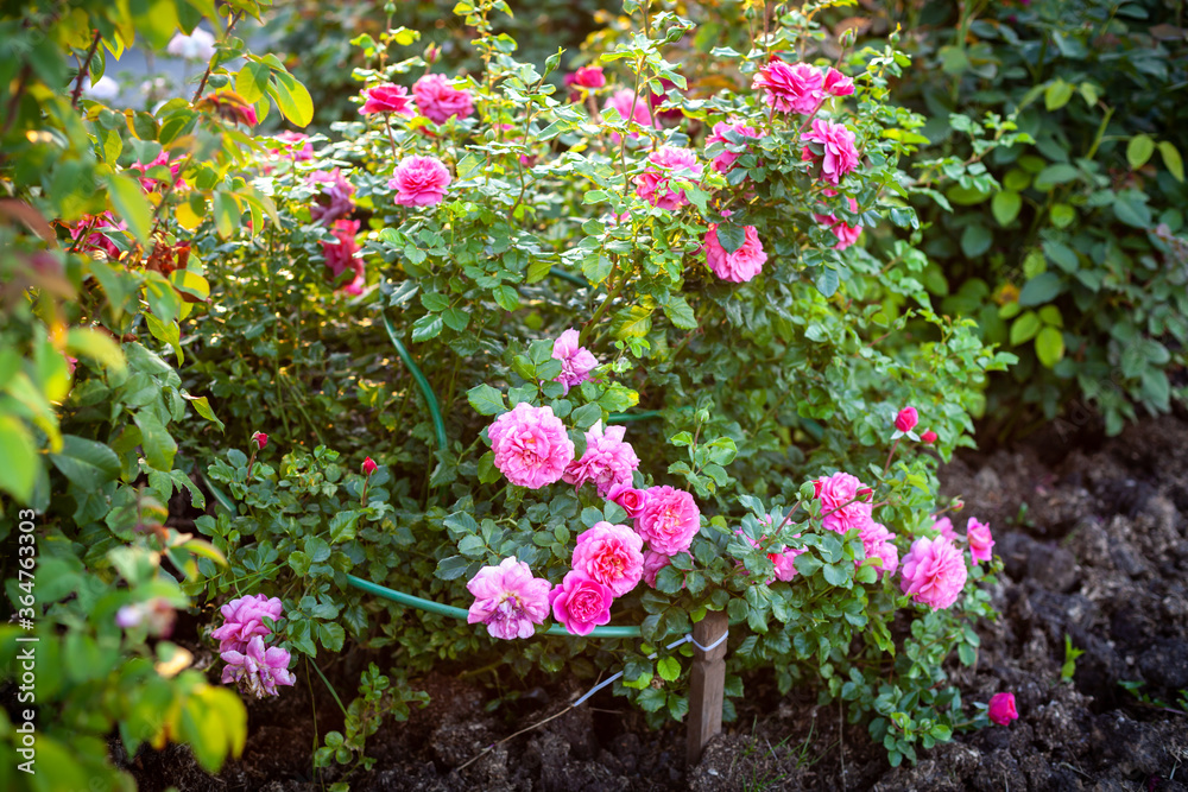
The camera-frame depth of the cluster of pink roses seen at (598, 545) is 100.3 cm.
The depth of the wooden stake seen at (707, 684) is 112.7 cm.
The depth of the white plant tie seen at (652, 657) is 113.7 cm.
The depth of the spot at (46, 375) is 69.1 cm.
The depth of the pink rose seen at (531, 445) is 100.8 cm.
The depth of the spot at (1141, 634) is 143.8 cm.
